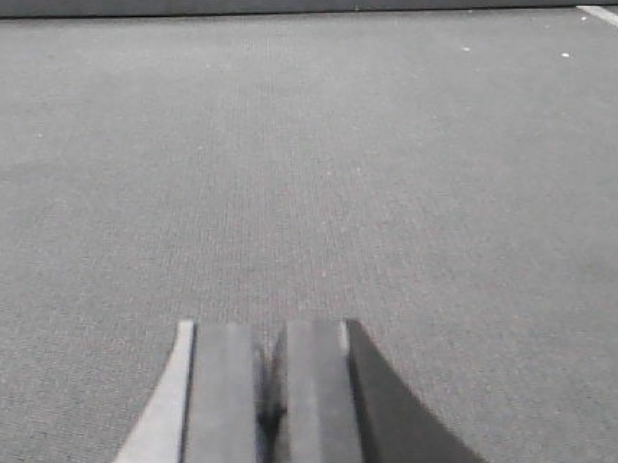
How far back from the lens is point 383,101?
Answer: 609mm
How far back from the lens is point 88,274?
Answer: 378mm
How far back from the lens is point 608,417?
Answer: 295mm
How far back from the lens is point 389,218?
Answer: 434mm
How far back from the lens is point 186,410?
Answer: 92mm
How far back from the lens is point 345,208?
Answer: 446mm
camera to point 423,421 distance pls
Answer: 90mm
Tell me how far it is between point 389,218 and point 345,208.
Answer: 29mm
